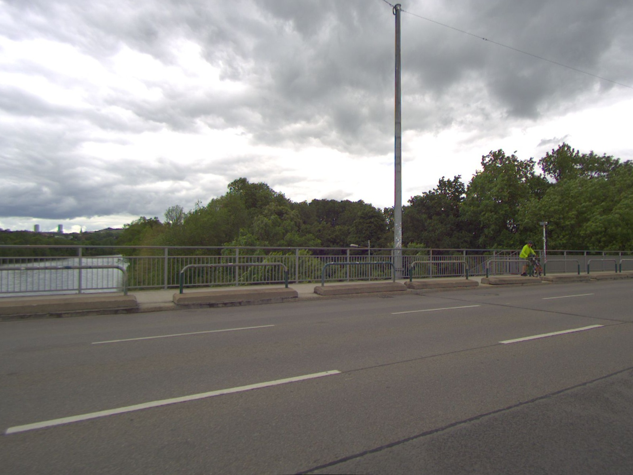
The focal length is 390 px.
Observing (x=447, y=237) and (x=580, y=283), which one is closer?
(x=580, y=283)

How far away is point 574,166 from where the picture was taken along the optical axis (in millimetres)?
46416

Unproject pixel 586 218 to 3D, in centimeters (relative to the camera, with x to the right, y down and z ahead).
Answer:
(2263, -150, 3210)

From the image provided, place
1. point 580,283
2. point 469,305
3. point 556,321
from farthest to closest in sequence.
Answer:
point 580,283, point 469,305, point 556,321

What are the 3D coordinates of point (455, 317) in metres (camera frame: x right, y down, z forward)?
(2.77, 1.52, 7.65)

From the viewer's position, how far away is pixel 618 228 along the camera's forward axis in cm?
3120

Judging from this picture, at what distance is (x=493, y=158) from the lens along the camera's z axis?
47.8 m

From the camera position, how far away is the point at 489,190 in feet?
147

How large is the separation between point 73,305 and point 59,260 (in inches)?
121

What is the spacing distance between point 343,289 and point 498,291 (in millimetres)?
4996

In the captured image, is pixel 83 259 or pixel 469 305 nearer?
pixel 469 305

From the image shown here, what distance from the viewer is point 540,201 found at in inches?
1369

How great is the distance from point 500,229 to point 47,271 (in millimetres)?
43793

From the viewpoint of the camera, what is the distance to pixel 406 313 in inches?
324

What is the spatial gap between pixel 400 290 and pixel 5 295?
35.9ft

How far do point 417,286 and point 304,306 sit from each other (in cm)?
561

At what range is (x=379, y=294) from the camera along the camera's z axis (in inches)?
460

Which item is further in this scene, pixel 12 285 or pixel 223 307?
pixel 12 285

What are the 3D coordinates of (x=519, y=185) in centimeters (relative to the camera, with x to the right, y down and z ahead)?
(2438, -592, 4615)

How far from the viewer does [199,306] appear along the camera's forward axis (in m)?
9.36

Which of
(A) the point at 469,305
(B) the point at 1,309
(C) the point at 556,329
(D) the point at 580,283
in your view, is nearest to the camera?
(C) the point at 556,329

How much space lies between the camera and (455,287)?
45.1 feet

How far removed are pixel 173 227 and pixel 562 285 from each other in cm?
4595
